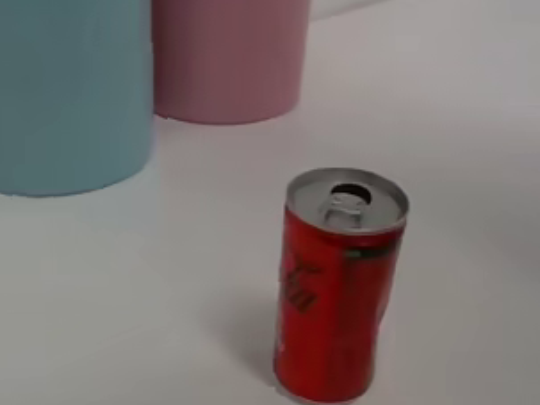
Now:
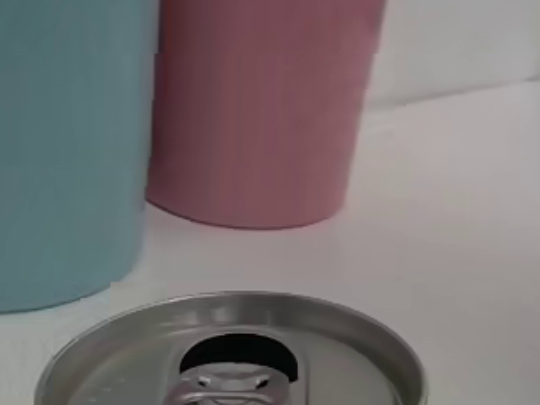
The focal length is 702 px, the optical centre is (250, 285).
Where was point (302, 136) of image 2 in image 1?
[261, 52]
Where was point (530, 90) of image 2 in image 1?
out of view
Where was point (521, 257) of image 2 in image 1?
[431, 128]
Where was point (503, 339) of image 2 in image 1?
[408, 184]
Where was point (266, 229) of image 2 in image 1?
[242, 124]
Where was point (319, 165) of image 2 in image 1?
[277, 72]
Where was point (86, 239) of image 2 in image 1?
[119, 140]
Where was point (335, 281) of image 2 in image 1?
[293, 156]
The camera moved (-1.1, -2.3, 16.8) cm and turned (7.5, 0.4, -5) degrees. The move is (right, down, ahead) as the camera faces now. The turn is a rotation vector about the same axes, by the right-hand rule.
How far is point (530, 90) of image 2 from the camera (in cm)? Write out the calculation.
Match in image 1: out of view, so can't triangulate
Depth by eye ~ 81.3 cm
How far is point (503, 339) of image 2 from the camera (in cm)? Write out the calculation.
Match in image 1: (408, 184)
Lens distortion: small
Without the rotation = (408, 184) rotated by (-7.5, -0.4, 5) degrees = (406, 290)
Shift in x = 406 - 503 = -97 px
Pixels from centre = 406 - 250 = 156 px
Depth = (focal length * move right - pixels from centre * move ahead) / shift = (702 * (-1.1) - 156 * 16.8) / (-97) = (-772.2 - 2620.8) / (-97) = -3393 / (-97) = 35.0 cm
